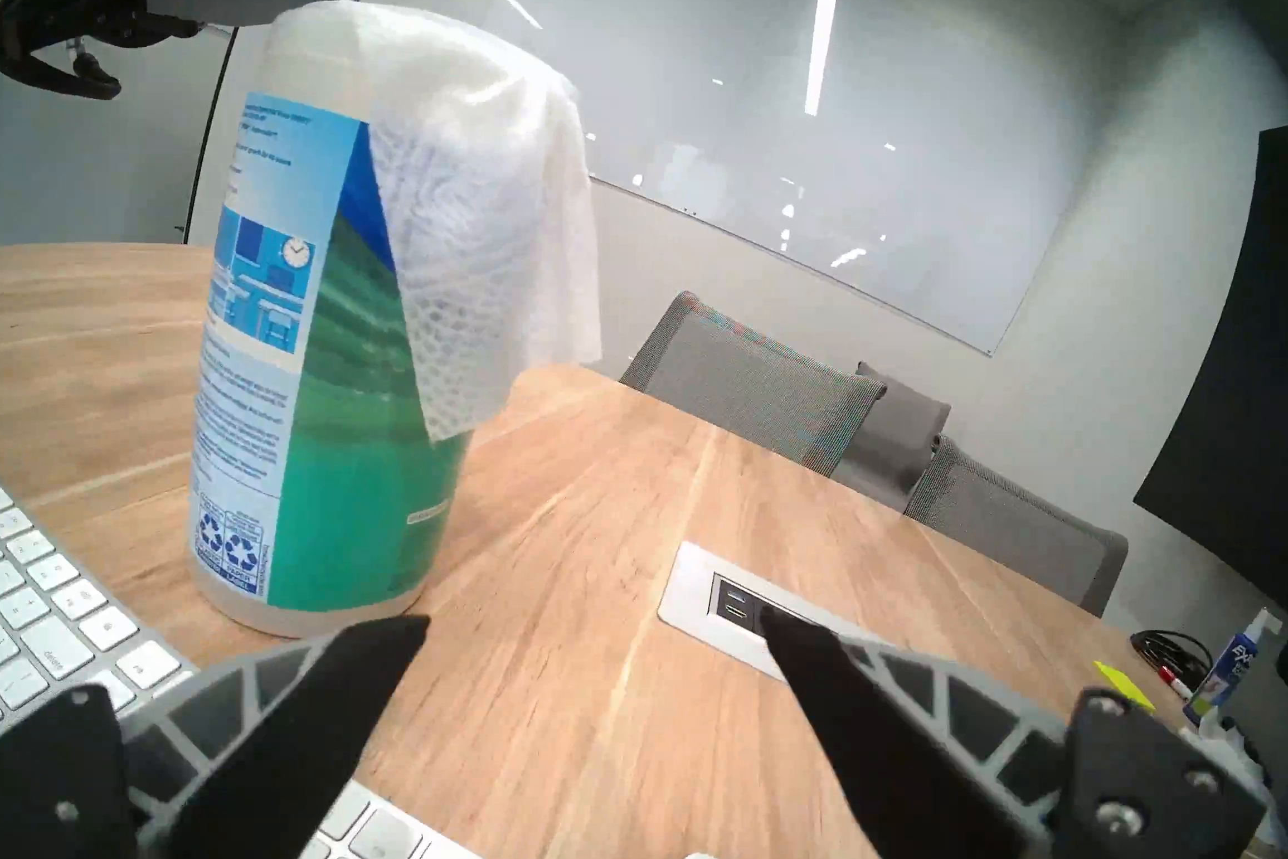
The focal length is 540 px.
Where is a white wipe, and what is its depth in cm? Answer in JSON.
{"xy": [475, 126], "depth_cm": 13.3}
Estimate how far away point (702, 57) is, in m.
2.180
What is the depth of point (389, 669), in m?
0.097
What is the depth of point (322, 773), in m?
0.076
